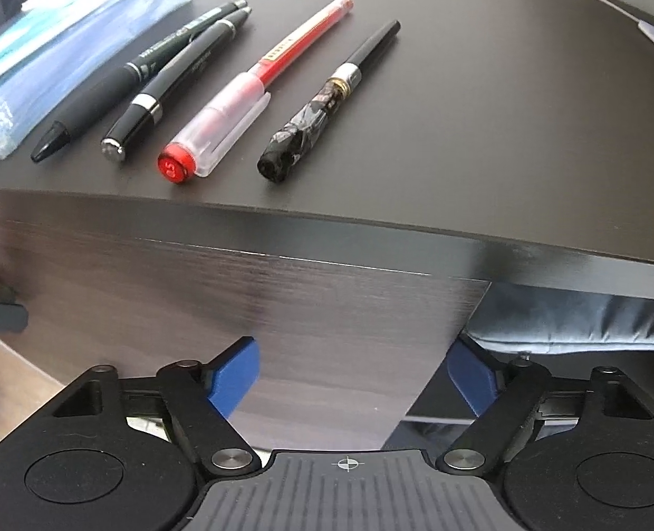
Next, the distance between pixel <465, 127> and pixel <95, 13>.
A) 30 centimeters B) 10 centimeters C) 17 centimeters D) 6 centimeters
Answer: C
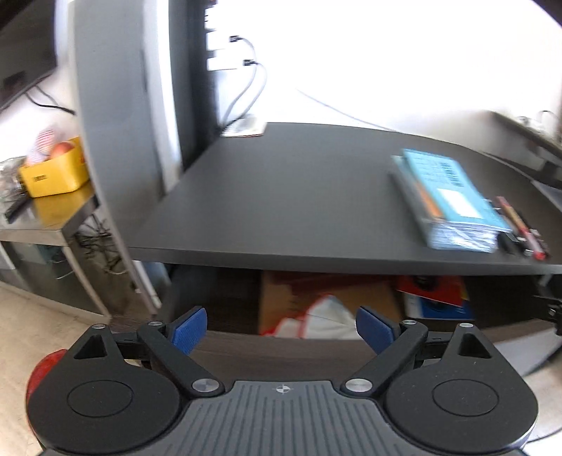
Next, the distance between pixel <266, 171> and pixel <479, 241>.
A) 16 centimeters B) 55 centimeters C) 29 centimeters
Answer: C
